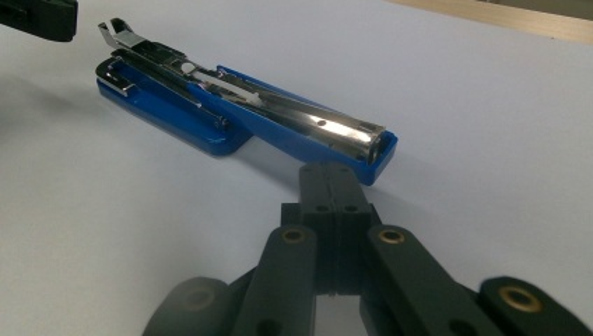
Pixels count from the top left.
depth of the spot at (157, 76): 18.9 cm
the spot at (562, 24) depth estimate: 29.4 cm
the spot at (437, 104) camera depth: 19.5 cm
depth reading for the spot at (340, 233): 7.3 cm
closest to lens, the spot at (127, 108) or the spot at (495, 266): The spot at (495, 266)
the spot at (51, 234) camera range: 14.8 cm
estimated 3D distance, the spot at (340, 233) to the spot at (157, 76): 16.8 cm
